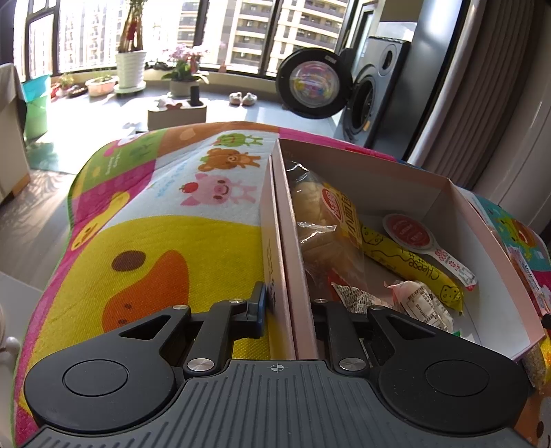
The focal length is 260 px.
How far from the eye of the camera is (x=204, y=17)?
1.674 metres

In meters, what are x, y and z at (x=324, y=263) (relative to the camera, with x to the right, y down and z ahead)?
(0.029, 0.021, 0.147)

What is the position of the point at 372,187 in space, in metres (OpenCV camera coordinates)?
(0.093, -0.038, 0.231)

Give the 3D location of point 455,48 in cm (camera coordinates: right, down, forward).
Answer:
(57.0, -56.5, 50.5)

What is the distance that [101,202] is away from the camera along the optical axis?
36.4 centimetres

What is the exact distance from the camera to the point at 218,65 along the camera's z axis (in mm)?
2052

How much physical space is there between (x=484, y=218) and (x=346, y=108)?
1.414 metres

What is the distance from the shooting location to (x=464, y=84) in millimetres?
533

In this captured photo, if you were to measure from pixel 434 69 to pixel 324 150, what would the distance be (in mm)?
815

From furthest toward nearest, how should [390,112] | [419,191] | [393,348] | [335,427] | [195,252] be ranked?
[390,112] → [419,191] → [195,252] → [393,348] → [335,427]

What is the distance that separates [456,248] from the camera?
0.213m

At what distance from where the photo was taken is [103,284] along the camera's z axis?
149 mm

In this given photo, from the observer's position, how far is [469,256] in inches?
7.68

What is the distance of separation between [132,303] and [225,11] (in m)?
2.563

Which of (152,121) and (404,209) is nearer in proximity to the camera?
(404,209)

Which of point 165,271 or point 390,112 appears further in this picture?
point 390,112

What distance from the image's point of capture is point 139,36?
153.8 cm

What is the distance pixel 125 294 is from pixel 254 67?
8.245 feet

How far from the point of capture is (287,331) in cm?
9.3

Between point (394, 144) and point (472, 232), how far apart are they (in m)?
0.866

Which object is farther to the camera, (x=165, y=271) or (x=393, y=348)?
(x=165, y=271)

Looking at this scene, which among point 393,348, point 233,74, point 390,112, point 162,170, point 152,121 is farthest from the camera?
point 233,74

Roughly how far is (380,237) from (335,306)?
0.132 m
